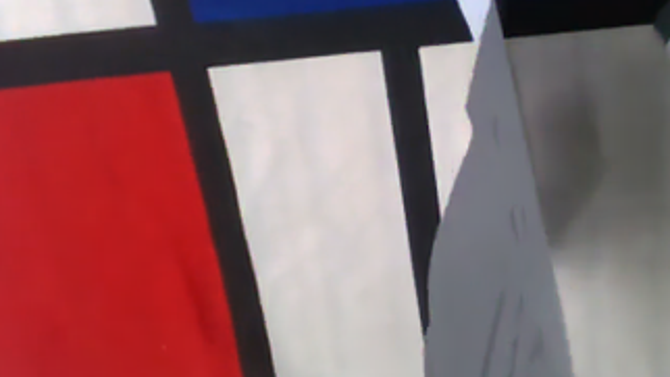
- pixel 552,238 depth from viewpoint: 0.555 m
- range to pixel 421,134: 0.536 m
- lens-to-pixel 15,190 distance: 0.580 m
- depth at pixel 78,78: 0.544 m
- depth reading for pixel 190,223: 0.578 m
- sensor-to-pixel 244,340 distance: 0.611 m
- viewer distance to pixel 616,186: 0.535 m
